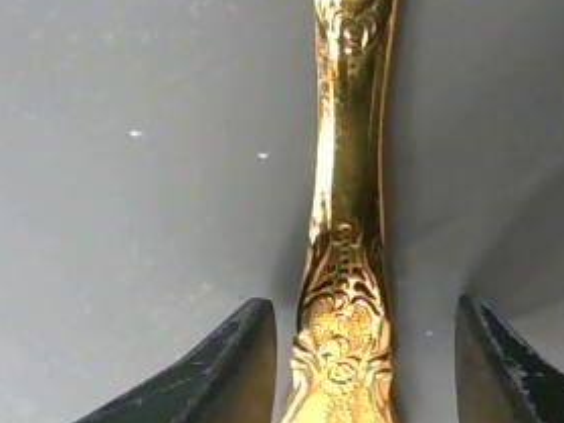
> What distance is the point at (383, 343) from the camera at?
148mm.
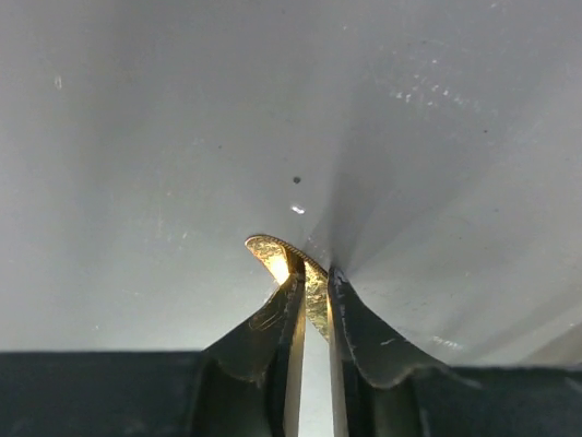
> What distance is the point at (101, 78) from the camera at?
97mm.
